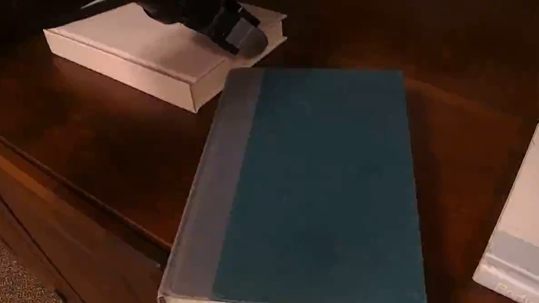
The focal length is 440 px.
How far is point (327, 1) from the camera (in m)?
0.433
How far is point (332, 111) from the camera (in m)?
0.363
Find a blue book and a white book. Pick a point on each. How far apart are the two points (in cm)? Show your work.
Blue book: at (299, 224), depth ≈ 29.0 cm
White book: at (171, 62), depth ≈ 41.6 cm
Offset across the image ≈ 19.5 cm
Depth offset = 41.6 − 29.0 = 12.6 cm
Distance = √(offset across the image² + depth offset²) = √(19.5² + 12.6²) = 23.2 cm
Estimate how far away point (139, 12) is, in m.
0.489
